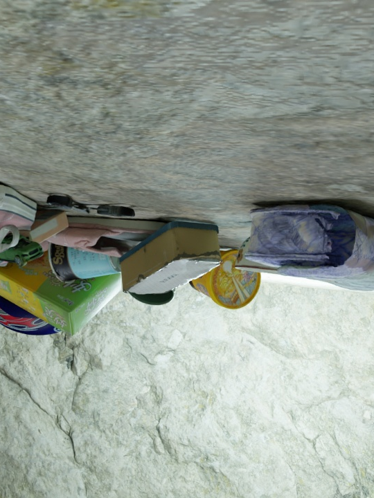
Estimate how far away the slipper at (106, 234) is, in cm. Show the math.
Edge pixels: (47, 240), (165, 222)
Physical size parallel to the image plane ≈ 19.1 cm
Size in the image = sqrt((165 - 47)^2 + (240 - 222)^2) = 119 px
Focal length ≈ 640 px
Depth = focal length * physical size / size in the image = 640 * 19.1 / 119 = 102.7 cm
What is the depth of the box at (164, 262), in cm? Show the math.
Edge pixels: (122, 281), (218, 231)
Physical size parallel to the image plane ≈ 15.9 cm
Size in the image = sqrt((218 - 122)^2 + (281 - 231)^2) = 108 px
Depth = focal length * physical size / size in the image = 640 * 15.9 / 108 = 94.2 cm
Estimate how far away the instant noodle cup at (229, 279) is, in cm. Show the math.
Edge pixels: (197, 291), (238, 250)
Physical size parallel to the image plane ≈ 11.6 cm
Size in the image = sqrt((238 - 197)^2 + (291 - 250)^2) = 58 px
Depth = focal length * physical size / size in the image = 640 * 11.6 / 58 = 128.0 cm
